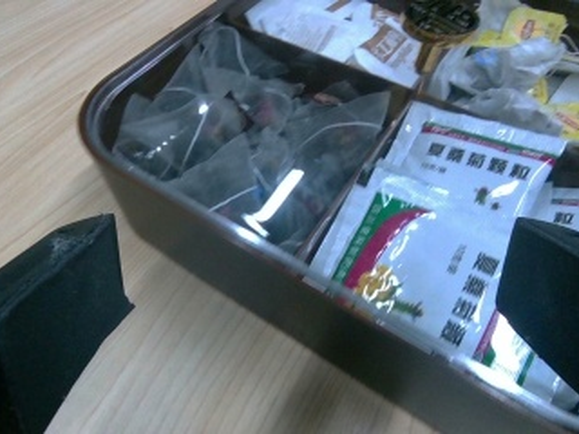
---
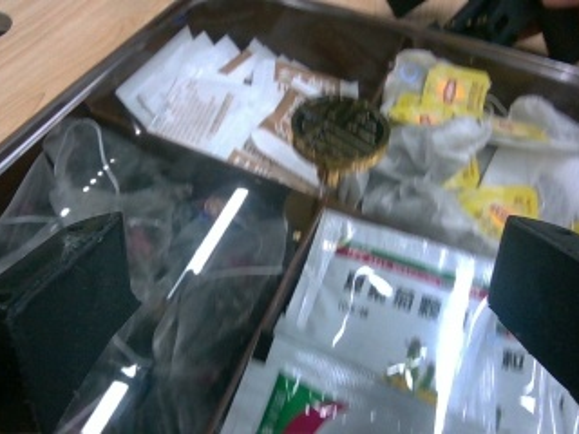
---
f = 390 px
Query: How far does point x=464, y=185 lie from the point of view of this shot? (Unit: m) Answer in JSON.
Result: {"answer_m": 0.191}
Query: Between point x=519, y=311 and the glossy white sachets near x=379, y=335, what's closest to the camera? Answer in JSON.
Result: {"answer": "point x=519, y=311"}
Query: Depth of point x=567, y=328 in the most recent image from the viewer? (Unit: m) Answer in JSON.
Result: {"answer_m": 0.073}
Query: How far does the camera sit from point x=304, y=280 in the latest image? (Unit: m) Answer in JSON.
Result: {"answer_m": 0.154}
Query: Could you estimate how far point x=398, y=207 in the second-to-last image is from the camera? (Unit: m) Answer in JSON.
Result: {"answer_m": 0.161}
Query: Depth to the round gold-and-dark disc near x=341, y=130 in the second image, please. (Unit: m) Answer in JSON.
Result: {"answer_m": 0.127}
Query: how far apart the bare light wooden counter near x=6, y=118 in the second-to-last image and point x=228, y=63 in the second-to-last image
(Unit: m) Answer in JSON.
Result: {"answer_m": 0.168}
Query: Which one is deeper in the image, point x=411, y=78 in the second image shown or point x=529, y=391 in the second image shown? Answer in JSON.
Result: {"answer": "point x=411, y=78 in the second image shown"}
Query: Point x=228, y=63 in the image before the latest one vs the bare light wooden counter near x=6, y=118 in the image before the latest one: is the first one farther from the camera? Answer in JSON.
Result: {"answer": false}
